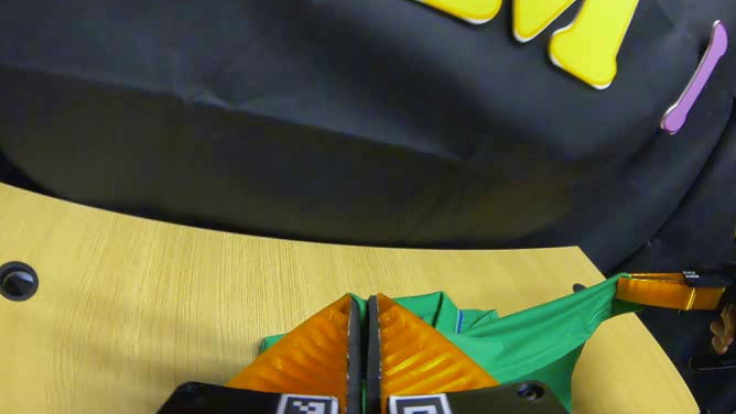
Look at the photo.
Depth estimate for the point at (97, 331), please. [cm] Leave out the unit.
Answer:
22.9
Tell me the distance from the camera to the point at (607, 48). [cm] Leave out the unit.
Answer:
33.4
depth from camera for the point at (103, 57)
[cm] Leave out the unit.
Answer:
21.6
